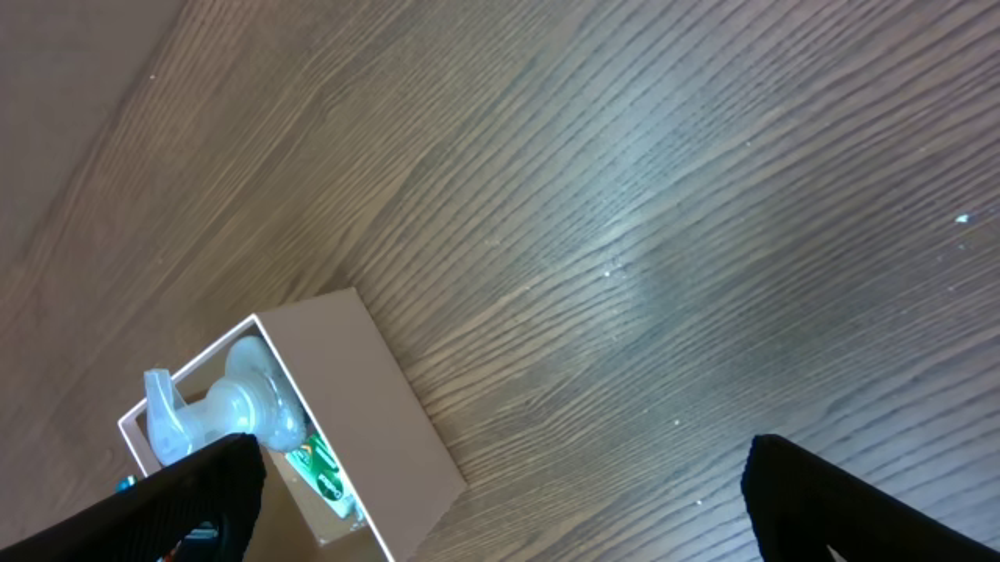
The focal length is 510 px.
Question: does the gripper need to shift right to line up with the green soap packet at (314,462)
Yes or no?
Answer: no

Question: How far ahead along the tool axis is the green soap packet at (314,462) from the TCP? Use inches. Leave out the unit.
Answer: 10.0

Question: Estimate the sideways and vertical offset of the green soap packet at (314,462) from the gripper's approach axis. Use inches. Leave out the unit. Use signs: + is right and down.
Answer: [-6.1, 9.9]

